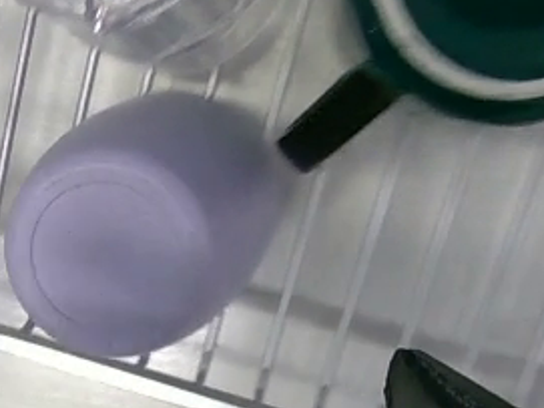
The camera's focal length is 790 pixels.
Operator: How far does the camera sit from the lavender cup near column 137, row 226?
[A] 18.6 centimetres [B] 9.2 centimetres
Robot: [A] 18.6 centimetres
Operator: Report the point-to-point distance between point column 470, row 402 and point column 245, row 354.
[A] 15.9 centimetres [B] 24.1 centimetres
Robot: [B] 24.1 centimetres
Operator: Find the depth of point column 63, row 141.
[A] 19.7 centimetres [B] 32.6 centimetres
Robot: [A] 19.7 centimetres
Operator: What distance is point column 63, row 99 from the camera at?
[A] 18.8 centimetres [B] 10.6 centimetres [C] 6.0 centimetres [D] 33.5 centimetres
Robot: [D] 33.5 centimetres
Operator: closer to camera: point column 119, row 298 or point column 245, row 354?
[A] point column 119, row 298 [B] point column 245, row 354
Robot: [A] point column 119, row 298
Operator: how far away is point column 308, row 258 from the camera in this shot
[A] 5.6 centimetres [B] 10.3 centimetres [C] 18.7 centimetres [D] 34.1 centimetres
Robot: [D] 34.1 centimetres
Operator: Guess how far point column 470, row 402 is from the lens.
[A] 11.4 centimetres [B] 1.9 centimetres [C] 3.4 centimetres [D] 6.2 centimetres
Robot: [A] 11.4 centimetres
